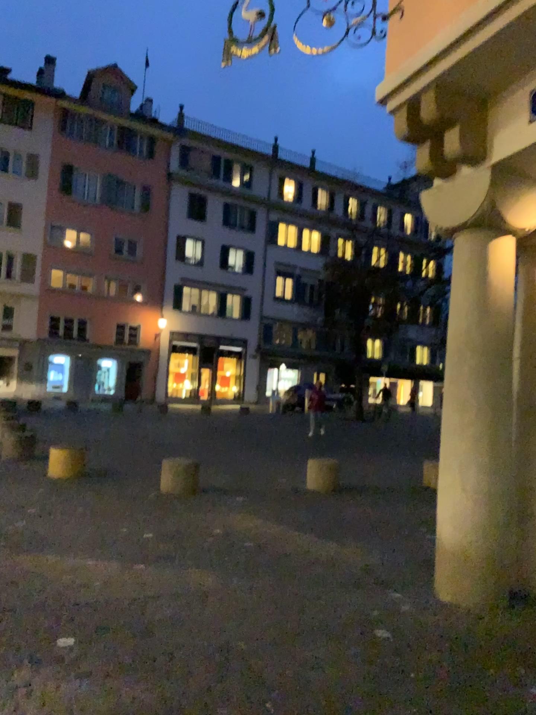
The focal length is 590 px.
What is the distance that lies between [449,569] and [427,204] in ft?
8.78

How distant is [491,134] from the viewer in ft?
13.0

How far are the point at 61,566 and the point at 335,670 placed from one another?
231cm

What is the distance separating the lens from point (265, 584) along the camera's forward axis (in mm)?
4199

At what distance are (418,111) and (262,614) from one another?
354 centimetres

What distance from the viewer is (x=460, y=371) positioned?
432 cm

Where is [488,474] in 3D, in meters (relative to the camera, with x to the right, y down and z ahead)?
(1.58, 0.89, 4.23)

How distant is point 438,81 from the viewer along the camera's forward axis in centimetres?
384

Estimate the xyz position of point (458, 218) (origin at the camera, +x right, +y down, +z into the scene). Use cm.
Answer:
(140, -97, 436)

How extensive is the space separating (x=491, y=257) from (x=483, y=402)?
1.06 meters

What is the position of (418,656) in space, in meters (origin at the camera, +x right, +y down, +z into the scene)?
(0.81, 1.64, 3.17)

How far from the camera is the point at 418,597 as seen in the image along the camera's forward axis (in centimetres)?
420

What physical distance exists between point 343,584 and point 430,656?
1228 mm

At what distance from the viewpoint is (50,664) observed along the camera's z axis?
2.85 m

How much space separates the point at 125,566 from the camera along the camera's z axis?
439 centimetres

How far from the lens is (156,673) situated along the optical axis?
281 cm

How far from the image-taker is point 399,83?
13.8 ft
